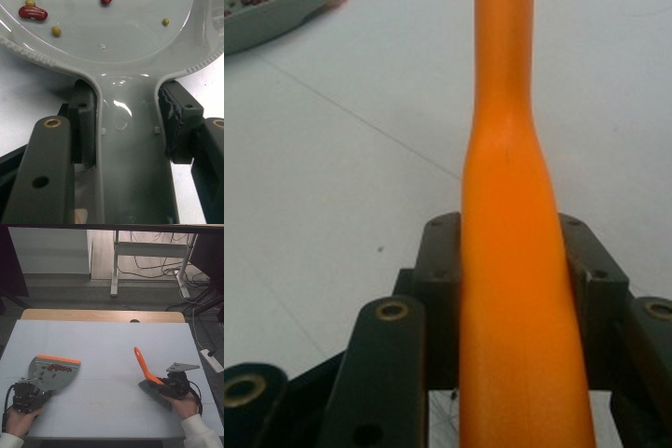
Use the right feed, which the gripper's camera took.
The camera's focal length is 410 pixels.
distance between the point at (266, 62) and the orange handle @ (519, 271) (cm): 28
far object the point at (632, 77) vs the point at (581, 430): point at (632, 77)
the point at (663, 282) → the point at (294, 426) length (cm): 13
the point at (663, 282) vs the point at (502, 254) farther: point at (663, 282)
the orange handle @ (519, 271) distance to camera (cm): 8
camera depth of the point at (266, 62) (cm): 29
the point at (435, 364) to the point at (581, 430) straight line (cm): 3
